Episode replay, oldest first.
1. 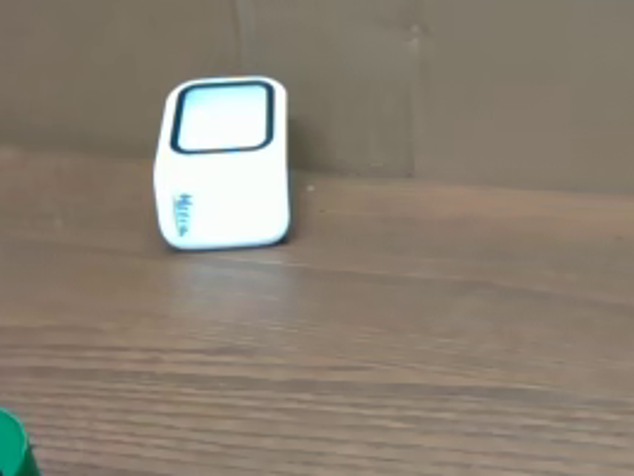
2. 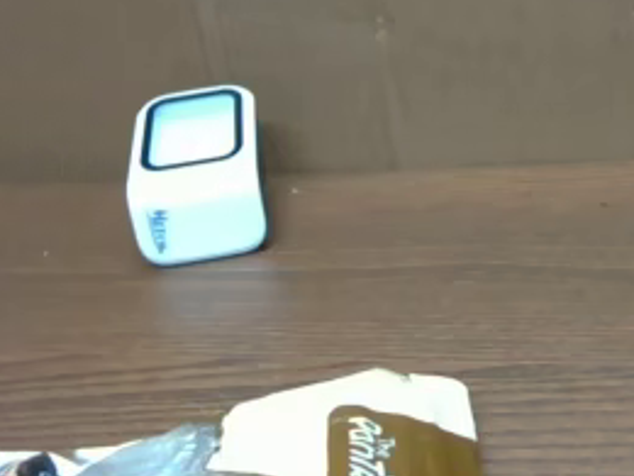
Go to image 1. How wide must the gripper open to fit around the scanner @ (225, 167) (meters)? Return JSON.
{"value_m": 0.090}

